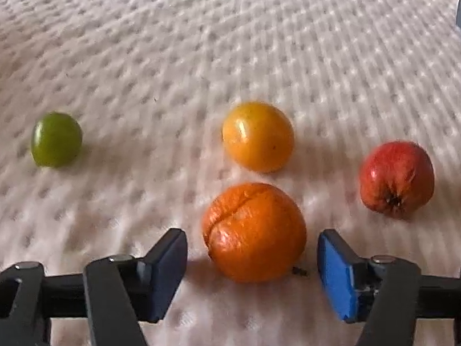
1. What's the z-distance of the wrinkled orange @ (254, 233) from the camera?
Estimated at 5.8 in.
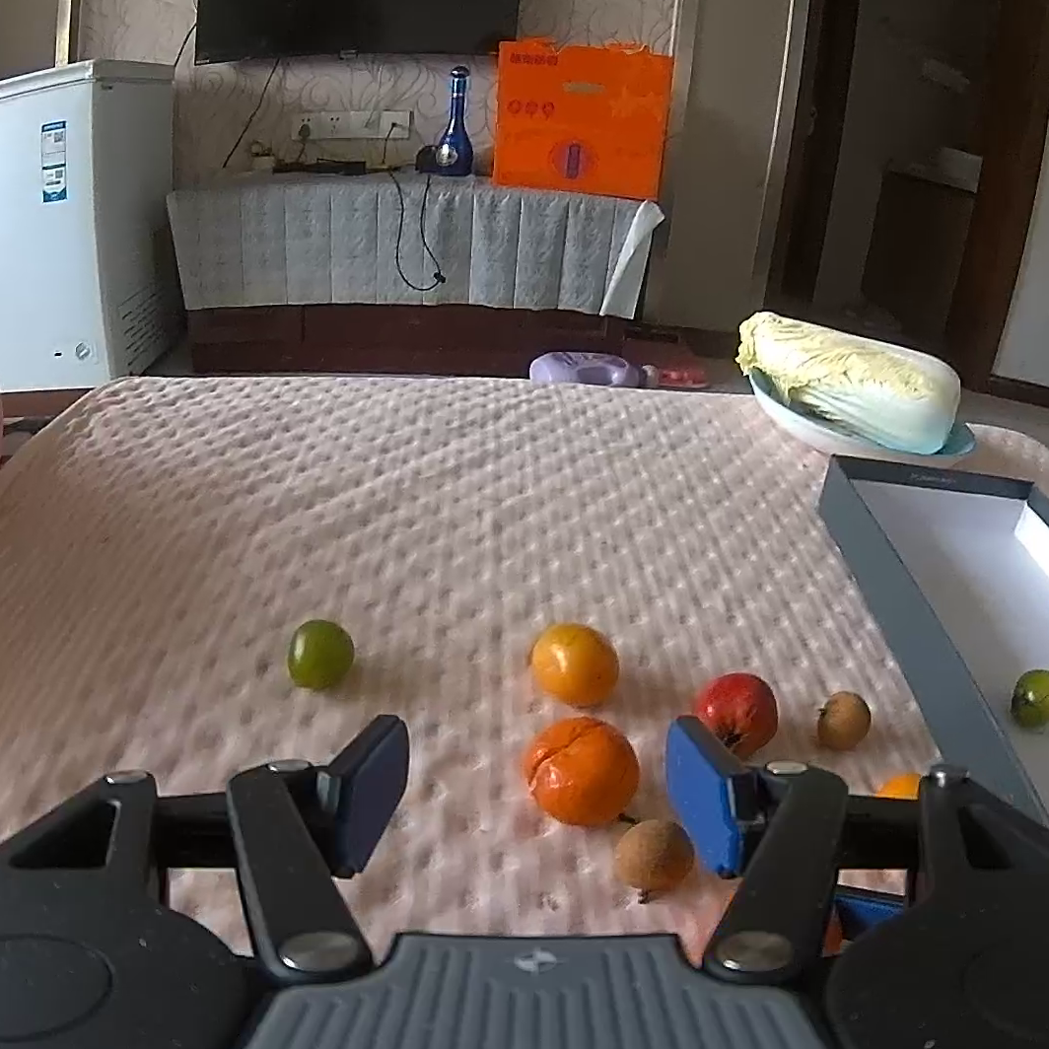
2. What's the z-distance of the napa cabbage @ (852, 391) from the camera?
Estimated at 21.5 in.
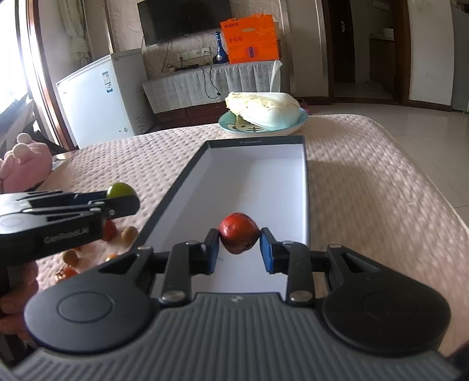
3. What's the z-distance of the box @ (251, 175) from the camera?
Estimated at 13.6 in.
